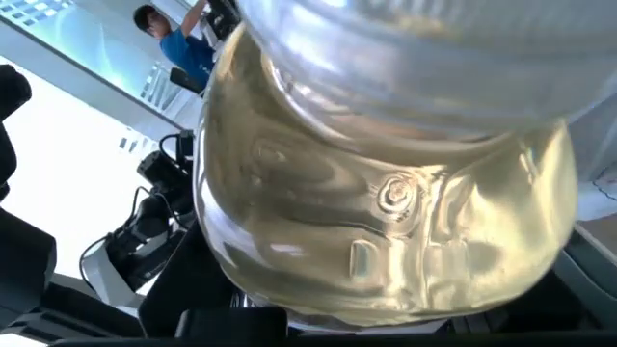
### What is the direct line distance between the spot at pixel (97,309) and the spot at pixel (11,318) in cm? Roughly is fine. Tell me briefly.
Somewhere around 7 cm.

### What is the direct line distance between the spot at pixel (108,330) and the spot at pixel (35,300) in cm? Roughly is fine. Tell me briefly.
Somewhere around 8 cm.

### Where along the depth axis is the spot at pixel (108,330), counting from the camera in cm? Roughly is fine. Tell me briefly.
It's 30 cm away.

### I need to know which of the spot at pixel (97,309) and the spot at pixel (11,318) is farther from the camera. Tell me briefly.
The spot at pixel (97,309) is further.

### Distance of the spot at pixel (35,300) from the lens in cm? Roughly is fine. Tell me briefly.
The depth is 24 cm.

